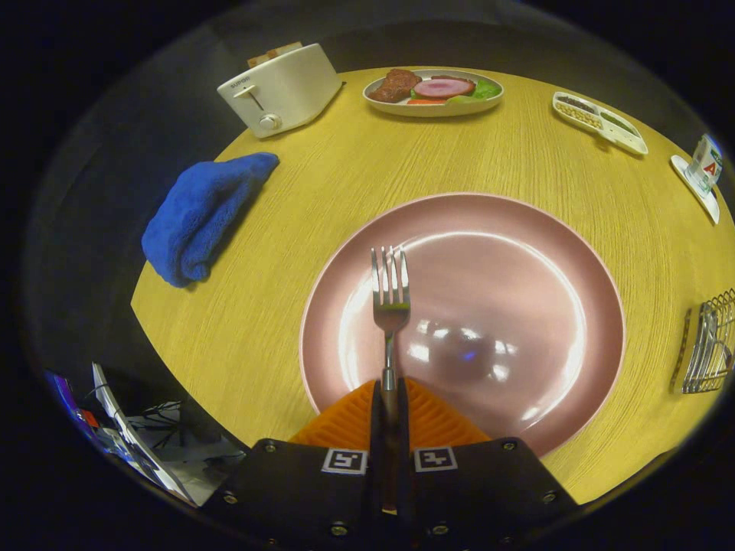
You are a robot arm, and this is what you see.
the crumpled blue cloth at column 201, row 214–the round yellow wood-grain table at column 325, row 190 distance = 12.9 centimeters
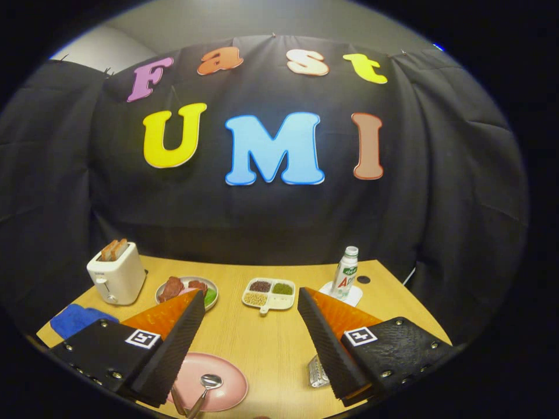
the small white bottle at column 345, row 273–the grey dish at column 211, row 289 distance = 41.1 centimeters
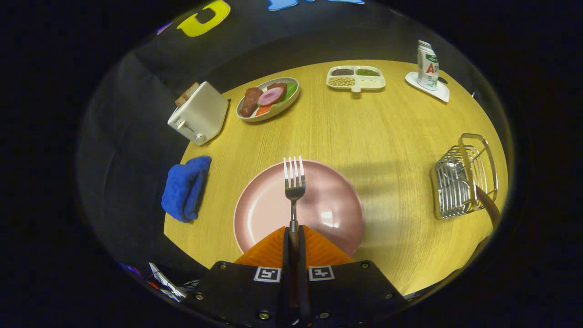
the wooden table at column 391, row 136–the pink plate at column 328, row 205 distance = 18.0 centimeters
